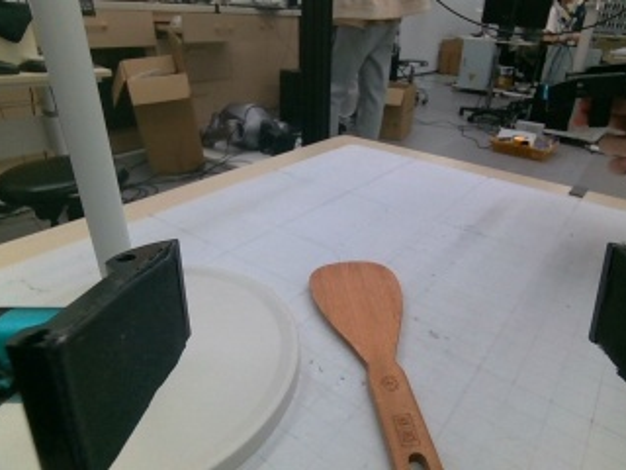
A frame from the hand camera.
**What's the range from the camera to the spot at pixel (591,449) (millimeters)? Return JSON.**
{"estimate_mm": 227}

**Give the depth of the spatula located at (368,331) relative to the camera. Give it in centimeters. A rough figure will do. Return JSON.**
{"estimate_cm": 31}

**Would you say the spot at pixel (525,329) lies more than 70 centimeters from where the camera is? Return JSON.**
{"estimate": false}

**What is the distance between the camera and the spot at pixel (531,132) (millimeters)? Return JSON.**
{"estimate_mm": 3061}

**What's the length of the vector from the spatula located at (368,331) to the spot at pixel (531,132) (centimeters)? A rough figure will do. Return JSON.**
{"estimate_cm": 329}

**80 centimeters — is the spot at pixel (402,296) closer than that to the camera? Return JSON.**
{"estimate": true}

